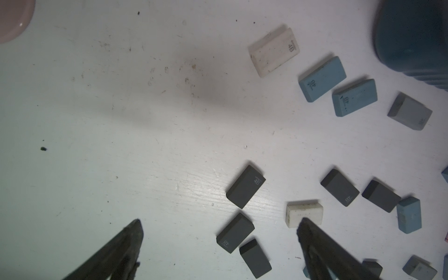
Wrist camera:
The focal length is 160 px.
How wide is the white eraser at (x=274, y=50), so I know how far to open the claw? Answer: My estimate is 3.2cm.
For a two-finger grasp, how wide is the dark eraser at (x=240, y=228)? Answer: Somewhere near 2.6cm.
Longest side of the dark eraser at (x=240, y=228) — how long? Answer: Maybe 4.6cm.
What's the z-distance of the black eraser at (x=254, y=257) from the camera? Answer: Depth: 20.1cm.
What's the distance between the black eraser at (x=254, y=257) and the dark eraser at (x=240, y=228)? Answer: My estimate is 4.6cm.
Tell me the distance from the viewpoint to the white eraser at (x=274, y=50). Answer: 15.6cm from the camera.
